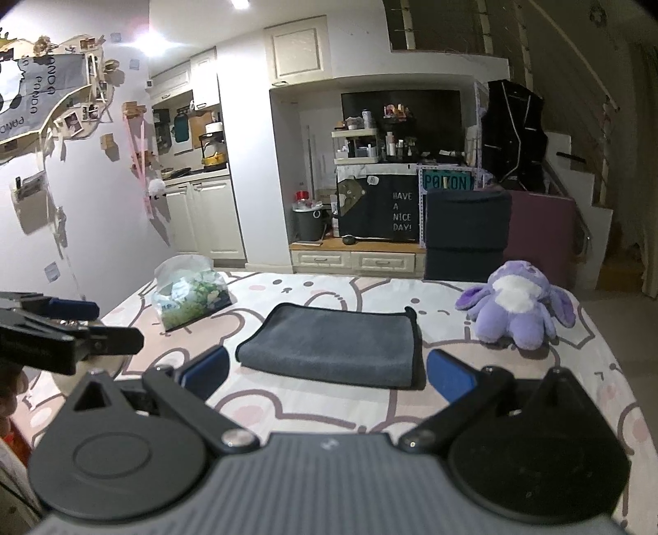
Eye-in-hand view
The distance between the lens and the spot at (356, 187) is 2197mm.
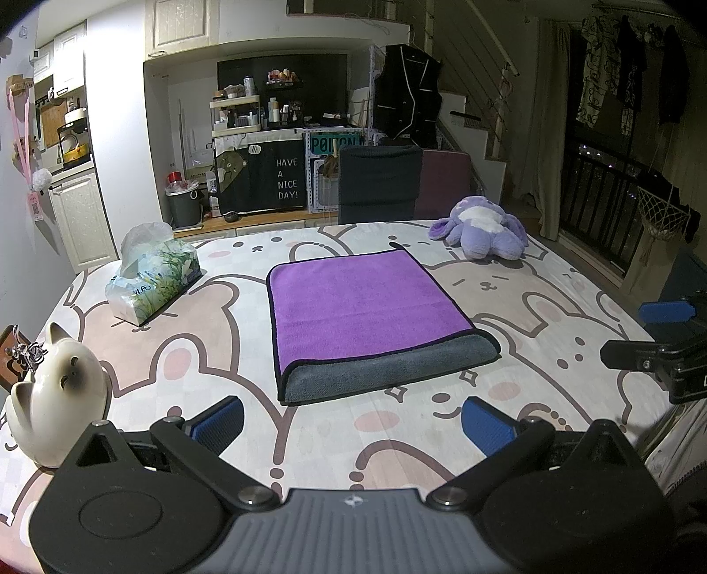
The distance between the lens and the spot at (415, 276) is 597mm.
